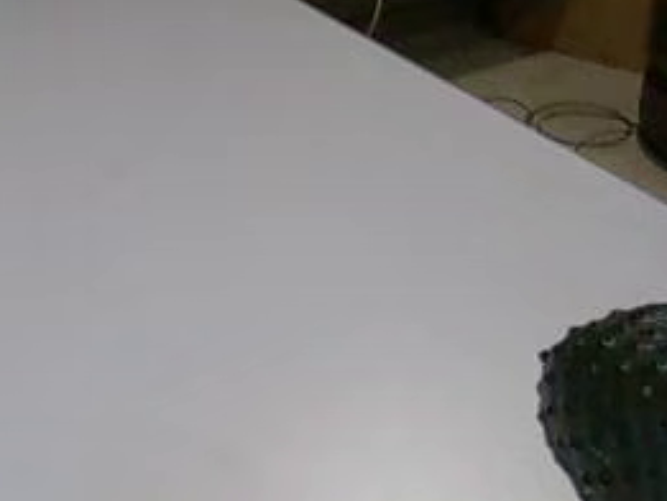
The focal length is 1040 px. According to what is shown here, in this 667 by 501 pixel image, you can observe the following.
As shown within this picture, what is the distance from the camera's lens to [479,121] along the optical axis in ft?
1.341

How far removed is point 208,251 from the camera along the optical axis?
31.3cm

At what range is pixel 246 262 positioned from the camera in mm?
309

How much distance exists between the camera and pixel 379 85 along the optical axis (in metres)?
0.445

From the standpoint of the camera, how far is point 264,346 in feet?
0.884

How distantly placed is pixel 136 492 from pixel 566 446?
12.9 cm

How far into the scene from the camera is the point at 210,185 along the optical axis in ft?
1.167

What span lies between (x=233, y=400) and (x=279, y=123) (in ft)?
0.579

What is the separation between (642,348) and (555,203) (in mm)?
259

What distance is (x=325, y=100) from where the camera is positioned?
16.79 inches

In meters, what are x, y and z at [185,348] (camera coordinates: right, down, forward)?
(-0.039, 0.025, 0.266)

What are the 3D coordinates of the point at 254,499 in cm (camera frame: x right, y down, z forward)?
(-1.7, 5.2, 21.8)

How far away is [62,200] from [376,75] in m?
0.167

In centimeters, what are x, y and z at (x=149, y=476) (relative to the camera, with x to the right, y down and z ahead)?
(-4.0, 4.9, 22.2)

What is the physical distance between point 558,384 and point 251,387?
0.150m

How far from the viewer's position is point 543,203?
1.150 feet

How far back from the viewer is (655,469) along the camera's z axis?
0.092 m
